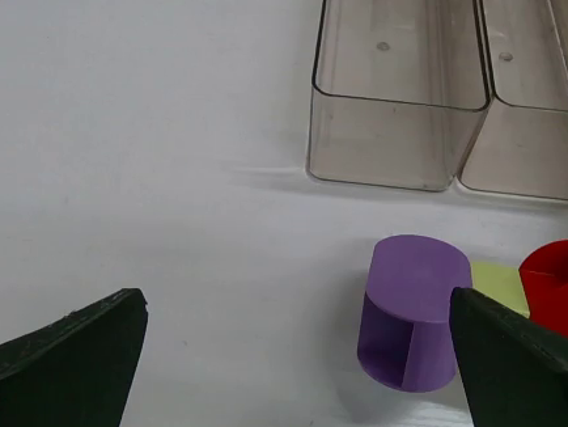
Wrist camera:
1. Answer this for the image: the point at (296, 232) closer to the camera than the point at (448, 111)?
No
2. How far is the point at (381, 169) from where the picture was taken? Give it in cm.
The point at (381, 169) has a depth from the camera of 25.5 cm.
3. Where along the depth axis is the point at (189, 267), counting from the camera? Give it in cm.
The camera is separated from the point at (189, 267) by 24.0 cm.
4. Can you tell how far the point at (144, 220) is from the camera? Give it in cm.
The range from the camera to the point at (144, 220) is 25.5 cm.
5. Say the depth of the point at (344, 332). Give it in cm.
In this image, the depth of the point at (344, 332) is roughly 22.1 cm.
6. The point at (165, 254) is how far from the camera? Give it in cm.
The point at (165, 254) is at a depth of 24.4 cm.
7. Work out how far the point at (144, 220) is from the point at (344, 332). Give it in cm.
The actual distance between the point at (144, 220) and the point at (344, 332) is close to 11.1 cm.
